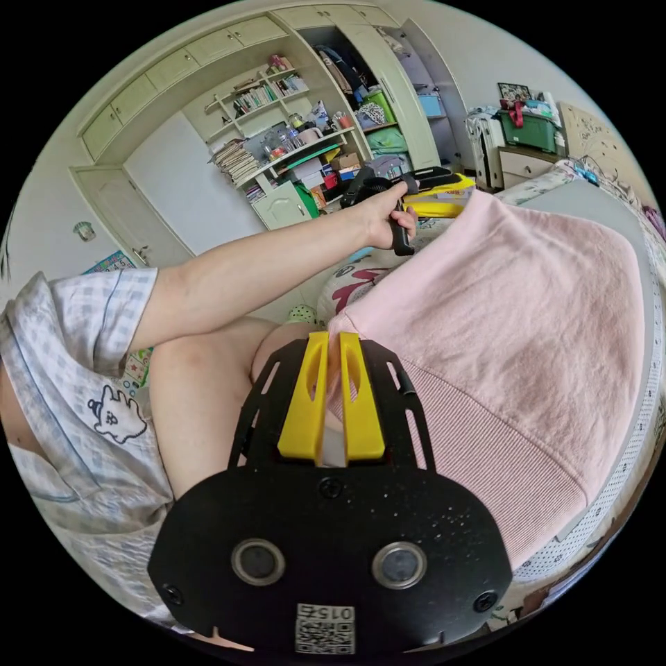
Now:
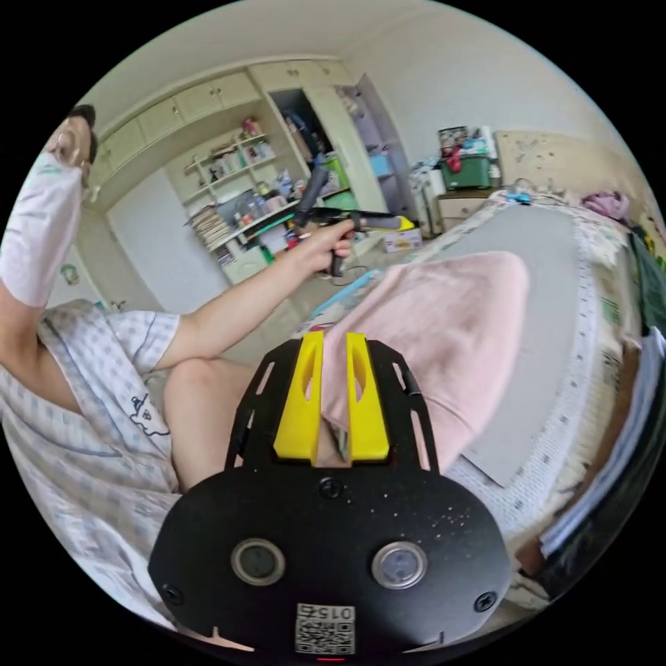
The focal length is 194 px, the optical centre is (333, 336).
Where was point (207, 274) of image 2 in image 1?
[235, 212]
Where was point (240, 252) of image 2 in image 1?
[271, 186]
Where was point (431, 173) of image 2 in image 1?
[490, 121]
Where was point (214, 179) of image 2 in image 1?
[239, 114]
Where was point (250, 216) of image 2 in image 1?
[282, 149]
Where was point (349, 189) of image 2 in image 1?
[396, 125]
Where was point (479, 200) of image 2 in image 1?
[544, 163]
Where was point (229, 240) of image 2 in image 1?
[259, 174]
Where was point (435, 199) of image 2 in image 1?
[494, 149]
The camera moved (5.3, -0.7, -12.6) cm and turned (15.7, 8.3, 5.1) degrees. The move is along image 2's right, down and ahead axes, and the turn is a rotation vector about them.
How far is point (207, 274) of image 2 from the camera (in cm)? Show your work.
Match in image 1: (235, 212)
Lens distortion: too large to triangulate
Depth ≈ 178.2 cm
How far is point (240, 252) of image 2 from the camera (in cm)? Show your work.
Match in image 1: (271, 186)
Lens distortion: too large to triangulate
Depth ≈ 154.0 cm
